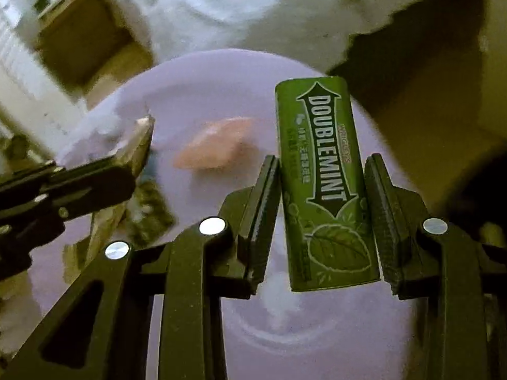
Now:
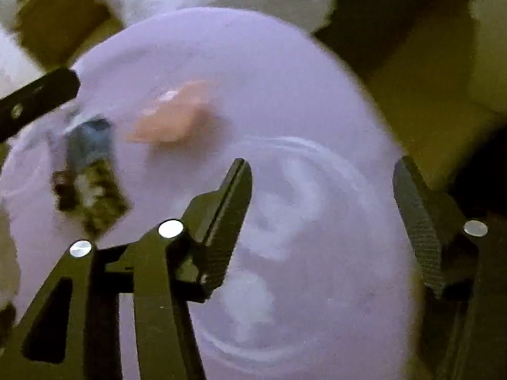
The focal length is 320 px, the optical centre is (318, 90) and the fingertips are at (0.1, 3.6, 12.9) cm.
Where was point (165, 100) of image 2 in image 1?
[206, 133]
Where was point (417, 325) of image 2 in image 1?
[413, 313]
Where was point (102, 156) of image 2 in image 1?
[149, 179]
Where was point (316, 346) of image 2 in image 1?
[335, 328]
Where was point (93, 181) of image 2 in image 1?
[142, 200]
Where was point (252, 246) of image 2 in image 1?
[283, 250]
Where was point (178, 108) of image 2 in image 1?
[218, 139]
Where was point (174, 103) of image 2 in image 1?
[215, 135]
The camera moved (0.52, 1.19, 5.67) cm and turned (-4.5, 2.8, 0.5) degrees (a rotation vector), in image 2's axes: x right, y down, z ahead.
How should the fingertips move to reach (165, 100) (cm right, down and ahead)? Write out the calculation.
Same point in image 1: (206, 133)
Lens distortion: too large to triangulate
Depth by eye ≈ 25.7 cm
Right of the camera ≈ -13.4 cm
Down from the camera ≈ 0.9 cm
Offset = (right, down, depth) − fingertips = (-13.4, 0.9, 25.7) − (0.1, 3.6, 12.9) = (-13.5, -2.7, 12.8) cm
Between the fingers? no
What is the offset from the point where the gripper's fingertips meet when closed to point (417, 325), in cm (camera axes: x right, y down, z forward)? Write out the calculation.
Same point in image 1: (413, 313)
Lens distortion: significant, but it mostly cancels in the depth
Without the rotation = (413, 313) rotated by (4.5, -2.8, -0.5) degrees = (394, 274)
Parallax in y = 274 − 325 = -51 px
Pixels from centre = 274 − 90 = 184 px
Depth = (focal length × move down − pixels from centre × move ahead) / parallax = (320 × 1.19 − 184 × 5.67) / (-51) = (380.8 − 1043.28) / (-51) = -662.48 / (-51) = 13.0 cm
Right of the camera ≈ 5.2 cm
Down from the camera ≈ 12.5 cm
Offset = (right, down, depth) − fingertips = (5.2, 12.5, 13.0) − (0.1, 3.6, 12.9) = (5.1, 8.9, 0.1) cm
Between the fingers? no
